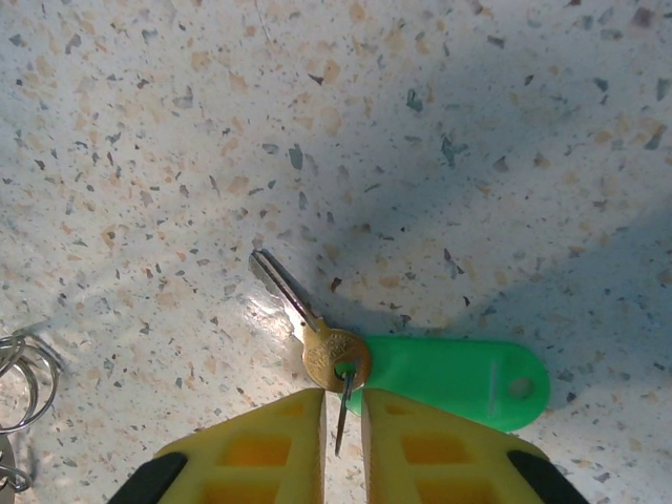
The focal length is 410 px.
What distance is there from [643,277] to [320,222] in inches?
2.67

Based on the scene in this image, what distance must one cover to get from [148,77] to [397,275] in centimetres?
6.9

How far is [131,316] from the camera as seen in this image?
4.19 inches

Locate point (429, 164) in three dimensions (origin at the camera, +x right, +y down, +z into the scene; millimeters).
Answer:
(19, -19, 84)

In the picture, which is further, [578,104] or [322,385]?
[322,385]

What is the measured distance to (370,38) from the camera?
7.9cm

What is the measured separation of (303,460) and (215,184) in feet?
0.198

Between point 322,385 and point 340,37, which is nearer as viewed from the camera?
point 340,37

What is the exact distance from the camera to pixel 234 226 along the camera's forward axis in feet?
0.310

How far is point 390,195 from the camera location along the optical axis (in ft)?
0.285

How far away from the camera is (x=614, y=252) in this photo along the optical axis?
8.3 cm

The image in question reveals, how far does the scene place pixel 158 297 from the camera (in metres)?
0.104

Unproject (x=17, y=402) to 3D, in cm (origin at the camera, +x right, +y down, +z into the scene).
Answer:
(-9.6, 4.4, 12.2)

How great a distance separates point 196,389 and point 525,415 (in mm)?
82

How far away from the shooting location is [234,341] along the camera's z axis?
0.104 metres

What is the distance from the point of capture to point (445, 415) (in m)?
0.076

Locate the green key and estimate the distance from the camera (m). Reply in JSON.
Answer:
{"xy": [441, 381], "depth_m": 0.094}
